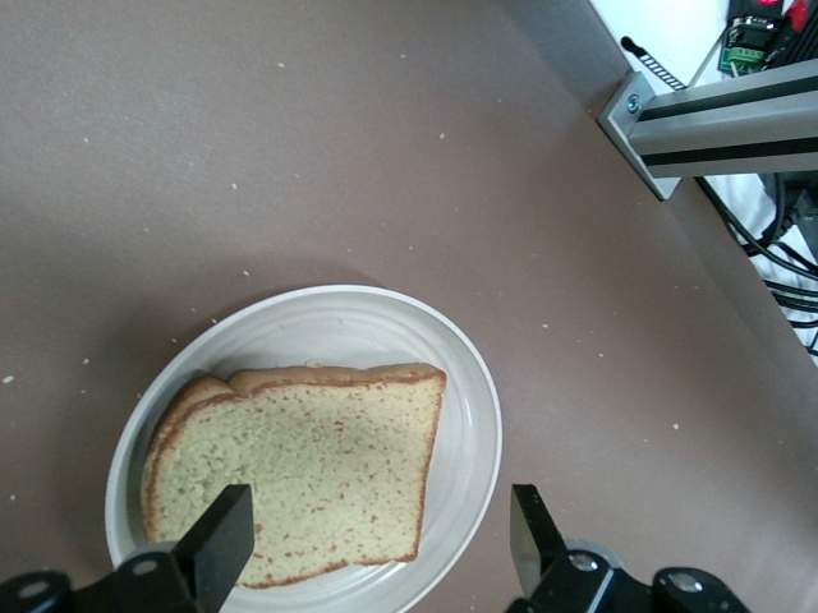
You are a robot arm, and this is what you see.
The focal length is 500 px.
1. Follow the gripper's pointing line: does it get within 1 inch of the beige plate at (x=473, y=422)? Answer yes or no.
no
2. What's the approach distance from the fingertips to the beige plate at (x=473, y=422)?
Estimated 133 millimetres.
